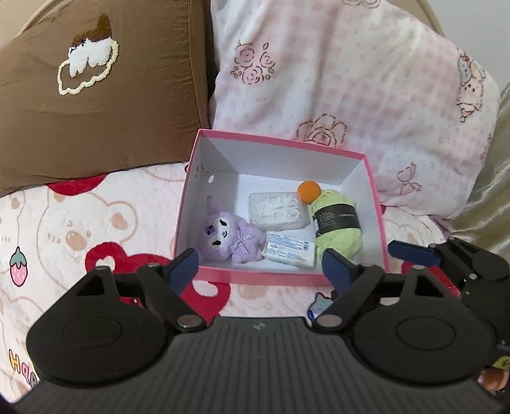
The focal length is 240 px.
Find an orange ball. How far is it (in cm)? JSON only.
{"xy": [308, 192], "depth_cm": 39.6}
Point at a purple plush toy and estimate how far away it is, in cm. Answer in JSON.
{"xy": [228, 237], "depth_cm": 33.9}
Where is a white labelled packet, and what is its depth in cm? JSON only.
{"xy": [290, 253], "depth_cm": 35.8}
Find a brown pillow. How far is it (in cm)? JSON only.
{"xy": [92, 86], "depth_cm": 28.0}
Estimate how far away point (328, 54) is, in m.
0.295
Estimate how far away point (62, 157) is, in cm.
32.3
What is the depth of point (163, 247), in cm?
34.7
